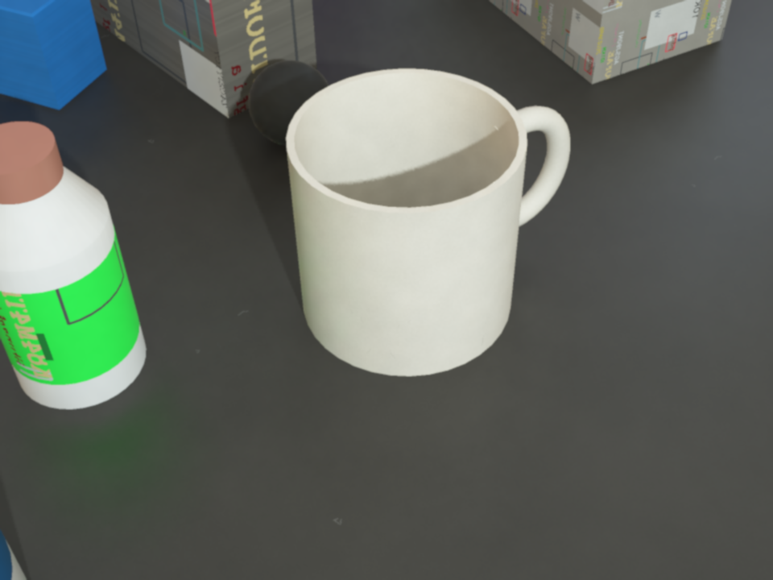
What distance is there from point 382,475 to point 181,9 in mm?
277

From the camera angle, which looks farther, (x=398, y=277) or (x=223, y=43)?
(x=223, y=43)

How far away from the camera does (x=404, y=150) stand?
444 millimetres

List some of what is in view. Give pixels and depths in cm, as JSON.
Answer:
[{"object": "mug", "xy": [415, 258], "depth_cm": 36.9}]

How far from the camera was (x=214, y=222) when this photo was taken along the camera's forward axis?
48.5cm

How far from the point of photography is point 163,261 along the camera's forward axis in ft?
1.530

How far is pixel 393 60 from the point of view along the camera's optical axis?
22.94 inches

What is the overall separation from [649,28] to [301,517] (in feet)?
1.119

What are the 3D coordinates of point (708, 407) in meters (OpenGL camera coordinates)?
(0.127, -0.046, -0.402)

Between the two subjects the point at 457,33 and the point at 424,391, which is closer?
the point at 424,391

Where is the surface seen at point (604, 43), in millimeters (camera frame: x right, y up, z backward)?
(117, 132, -546)

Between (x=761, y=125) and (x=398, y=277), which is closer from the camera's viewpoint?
(x=398, y=277)

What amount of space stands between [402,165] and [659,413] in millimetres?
153

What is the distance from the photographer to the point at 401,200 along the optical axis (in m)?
0.464

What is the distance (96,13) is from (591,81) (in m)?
0.296

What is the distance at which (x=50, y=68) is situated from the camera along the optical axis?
53.5 centimetres

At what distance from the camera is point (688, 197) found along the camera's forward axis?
1.616 feet

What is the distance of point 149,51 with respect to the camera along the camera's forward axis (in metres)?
0.579
